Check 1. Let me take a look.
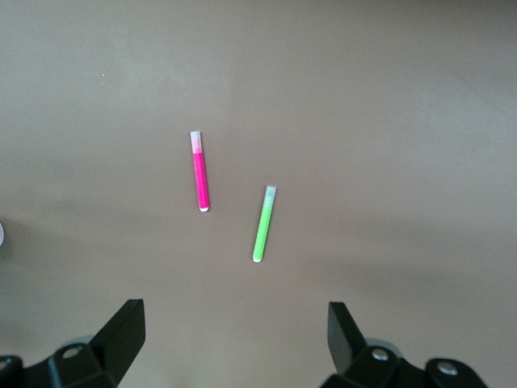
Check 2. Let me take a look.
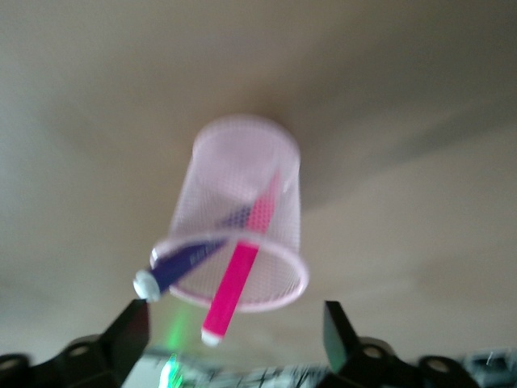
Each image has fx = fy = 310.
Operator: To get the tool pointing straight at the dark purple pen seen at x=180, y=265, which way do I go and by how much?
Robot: That's 0.034 metres left and 0.019 metres up.
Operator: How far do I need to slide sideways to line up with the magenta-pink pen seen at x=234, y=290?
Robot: Maybe 0.005 metres left.
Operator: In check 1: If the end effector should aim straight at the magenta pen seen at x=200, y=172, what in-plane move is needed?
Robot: Correction is 0.084 metres left and 0.056 metres up.
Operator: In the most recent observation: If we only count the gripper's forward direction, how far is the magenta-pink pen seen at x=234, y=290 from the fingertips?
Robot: 0.035 metres more.
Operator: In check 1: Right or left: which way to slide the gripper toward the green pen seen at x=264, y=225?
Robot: Pretty sure it's right.
